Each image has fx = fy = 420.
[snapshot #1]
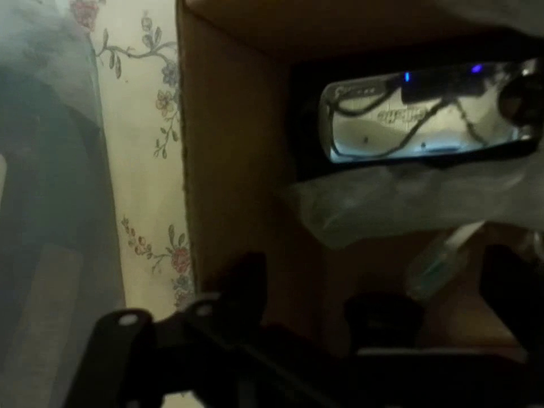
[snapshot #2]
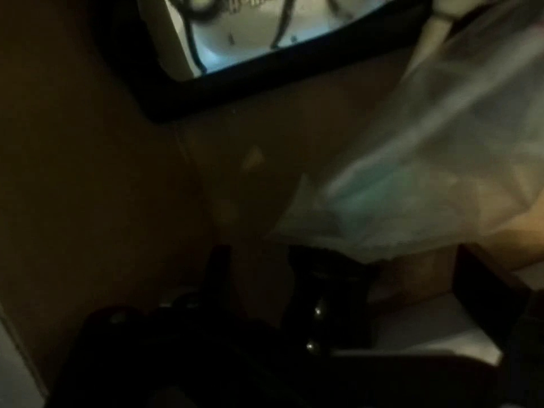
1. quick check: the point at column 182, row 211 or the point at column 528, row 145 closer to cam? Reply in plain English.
That's the point at column 528, row 145.
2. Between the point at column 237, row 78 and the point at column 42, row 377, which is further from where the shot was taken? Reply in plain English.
The point at column 237, row 78 is the farther one.
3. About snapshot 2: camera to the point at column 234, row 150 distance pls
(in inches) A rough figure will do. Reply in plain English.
7 in, roughly.
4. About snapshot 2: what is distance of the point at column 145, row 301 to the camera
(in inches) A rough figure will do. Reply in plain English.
It's about 5 in away.
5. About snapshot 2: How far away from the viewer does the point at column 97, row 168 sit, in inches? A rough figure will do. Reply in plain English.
About 5 in from the camera.
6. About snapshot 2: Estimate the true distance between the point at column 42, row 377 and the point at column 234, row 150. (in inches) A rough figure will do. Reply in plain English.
I'd say 4 in.
